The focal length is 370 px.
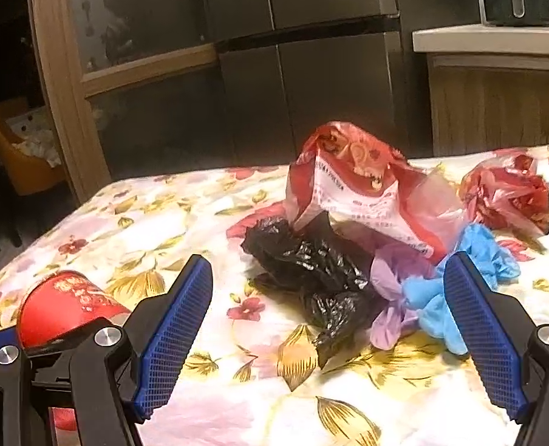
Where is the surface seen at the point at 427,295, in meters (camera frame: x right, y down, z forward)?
(0.088, 0.045, 0.205)

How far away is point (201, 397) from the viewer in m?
0.211

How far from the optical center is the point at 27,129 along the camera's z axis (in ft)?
5.903

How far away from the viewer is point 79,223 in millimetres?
469

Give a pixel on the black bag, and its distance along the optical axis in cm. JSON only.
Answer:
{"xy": [311, 268], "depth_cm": 23.9}

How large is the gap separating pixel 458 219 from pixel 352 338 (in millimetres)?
115

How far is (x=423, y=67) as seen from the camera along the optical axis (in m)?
0.829

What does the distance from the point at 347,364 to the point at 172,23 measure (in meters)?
1.320

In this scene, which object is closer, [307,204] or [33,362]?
[33,362]

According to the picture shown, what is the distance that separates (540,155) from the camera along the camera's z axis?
40.7 centimetres

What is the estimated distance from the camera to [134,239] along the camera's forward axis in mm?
402

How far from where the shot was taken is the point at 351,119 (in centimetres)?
90.5

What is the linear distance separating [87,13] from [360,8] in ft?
2.807

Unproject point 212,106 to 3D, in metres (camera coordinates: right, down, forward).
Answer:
(-0.241, -0.433, 1.367)

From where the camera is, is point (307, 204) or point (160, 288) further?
point (160, 288)

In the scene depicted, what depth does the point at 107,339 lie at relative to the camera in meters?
0.081

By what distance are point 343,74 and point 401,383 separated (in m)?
0.807
